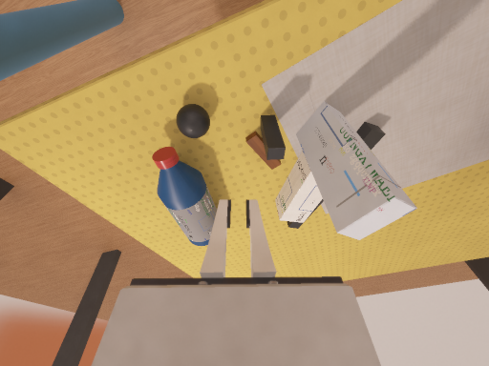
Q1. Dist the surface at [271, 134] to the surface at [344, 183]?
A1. 9.4 cm

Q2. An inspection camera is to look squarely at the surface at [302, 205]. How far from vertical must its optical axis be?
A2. 0 degrees

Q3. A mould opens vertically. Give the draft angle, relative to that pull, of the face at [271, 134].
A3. 0 degrees

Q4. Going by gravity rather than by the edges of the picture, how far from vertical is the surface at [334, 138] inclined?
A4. 0 degrees

